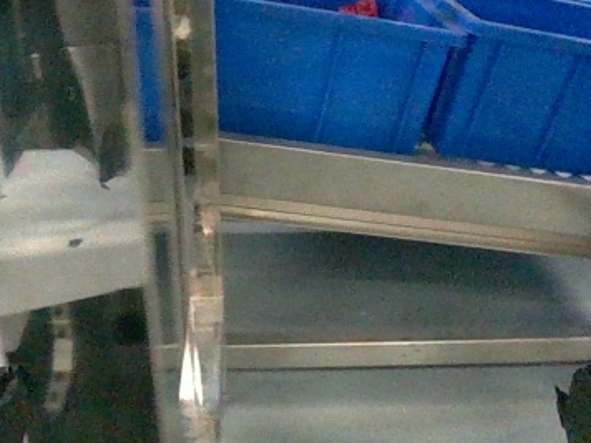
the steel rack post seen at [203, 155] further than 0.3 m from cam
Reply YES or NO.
YES
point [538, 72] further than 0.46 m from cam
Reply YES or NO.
YES
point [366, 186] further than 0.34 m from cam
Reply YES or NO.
YES
